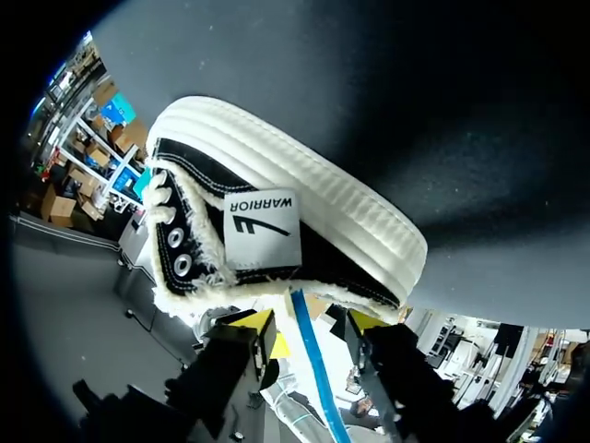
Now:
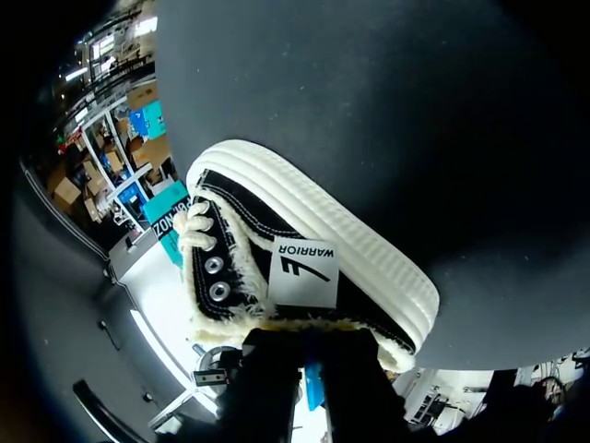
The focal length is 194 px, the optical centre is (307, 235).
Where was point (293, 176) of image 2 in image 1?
[243, 122]
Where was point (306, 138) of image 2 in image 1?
[244, 79]
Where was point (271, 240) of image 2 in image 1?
[223, 199]
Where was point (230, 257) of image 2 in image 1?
[189, 225]
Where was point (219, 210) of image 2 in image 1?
[175, 178]
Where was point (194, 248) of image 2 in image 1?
[157, 224]
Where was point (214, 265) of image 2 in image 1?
[176, 237]
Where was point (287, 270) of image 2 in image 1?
[241, 230]
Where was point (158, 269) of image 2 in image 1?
hidden
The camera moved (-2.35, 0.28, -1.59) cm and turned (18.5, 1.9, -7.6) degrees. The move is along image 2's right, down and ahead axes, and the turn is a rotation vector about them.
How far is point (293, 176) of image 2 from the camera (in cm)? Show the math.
In image 1: (243, 122)
Lens distortion: too large to triangulate
Depth by eye ≈ 12.2 cm
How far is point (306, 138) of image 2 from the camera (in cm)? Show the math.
In image 1: (244, 79)
Lens distortion: too large to triangulate
Depth by eye ≈ 10.3 cm
